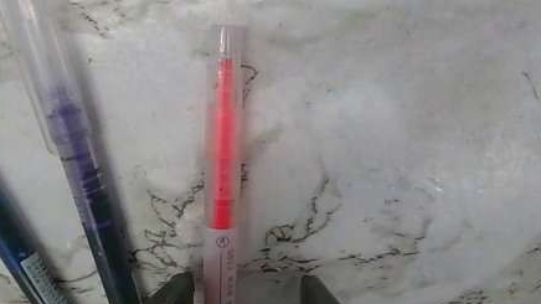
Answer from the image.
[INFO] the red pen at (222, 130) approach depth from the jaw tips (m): 0.024
